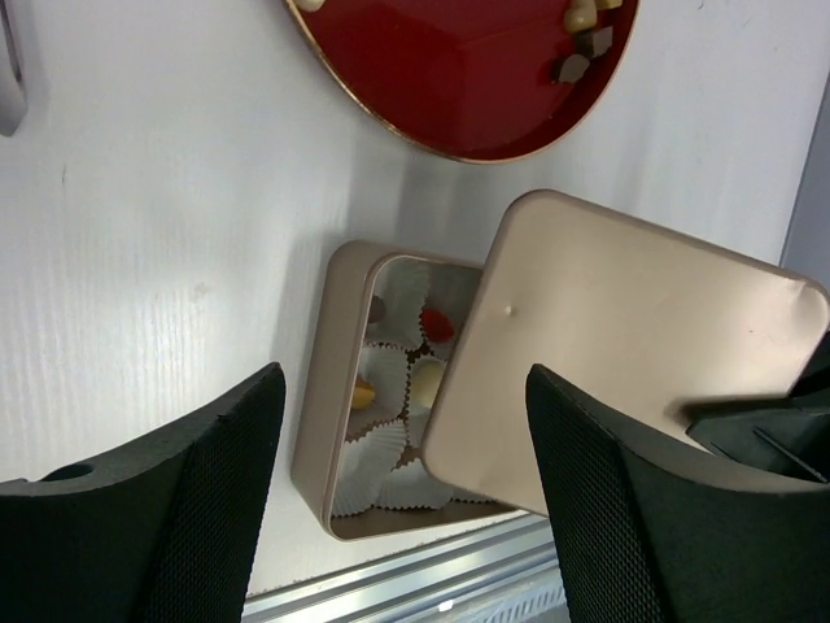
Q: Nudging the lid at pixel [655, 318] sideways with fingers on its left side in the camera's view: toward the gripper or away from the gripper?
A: away from the gripper
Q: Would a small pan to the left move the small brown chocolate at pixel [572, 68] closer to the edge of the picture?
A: yes
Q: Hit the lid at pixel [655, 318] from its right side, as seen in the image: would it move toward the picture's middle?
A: yes
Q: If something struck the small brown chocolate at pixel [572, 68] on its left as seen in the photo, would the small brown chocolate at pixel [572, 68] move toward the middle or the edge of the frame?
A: the edge
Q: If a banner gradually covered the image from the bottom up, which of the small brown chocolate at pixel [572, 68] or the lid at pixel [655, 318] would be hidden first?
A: the lid
